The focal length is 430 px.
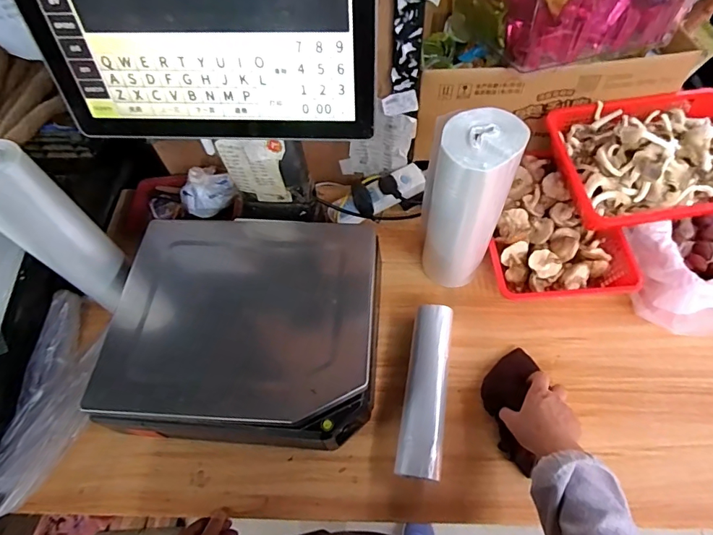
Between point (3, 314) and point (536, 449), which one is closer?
point (536, 449)

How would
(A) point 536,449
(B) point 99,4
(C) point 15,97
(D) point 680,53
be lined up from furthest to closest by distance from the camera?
(C) point 15,97 > (D) point 680,53 > (A) point 536,449 > (B) point 99,4

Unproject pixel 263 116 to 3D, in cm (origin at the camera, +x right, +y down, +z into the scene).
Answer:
(-10.5, -17.0, 48.3)

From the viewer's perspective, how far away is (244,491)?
62.0 centimetres

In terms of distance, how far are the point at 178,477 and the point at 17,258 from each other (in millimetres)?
408

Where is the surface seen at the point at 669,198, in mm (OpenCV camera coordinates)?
(459, -101, 629)

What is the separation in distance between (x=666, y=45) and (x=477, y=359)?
0.586 metres

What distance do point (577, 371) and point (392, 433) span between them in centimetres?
30.2

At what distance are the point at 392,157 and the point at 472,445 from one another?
20.24 inches

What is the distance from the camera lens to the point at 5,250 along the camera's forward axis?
0.645 metres

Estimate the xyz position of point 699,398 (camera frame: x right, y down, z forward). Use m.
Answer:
(0.509, 0.195, 0.636)

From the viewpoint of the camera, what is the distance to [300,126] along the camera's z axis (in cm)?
48.8

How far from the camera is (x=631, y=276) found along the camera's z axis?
2.267 ft

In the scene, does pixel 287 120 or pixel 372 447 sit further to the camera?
pixel 372 447

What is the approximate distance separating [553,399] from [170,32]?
0.623 m

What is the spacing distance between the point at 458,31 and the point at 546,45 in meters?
0.231

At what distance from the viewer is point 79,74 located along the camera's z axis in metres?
0.463

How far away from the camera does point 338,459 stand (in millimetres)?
628

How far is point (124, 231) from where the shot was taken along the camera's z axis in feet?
2.763

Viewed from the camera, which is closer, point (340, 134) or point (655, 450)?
point (340, 134)

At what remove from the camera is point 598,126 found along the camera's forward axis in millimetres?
702

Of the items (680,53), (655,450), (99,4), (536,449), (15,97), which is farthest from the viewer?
(15,97)

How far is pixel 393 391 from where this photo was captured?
0.675 m
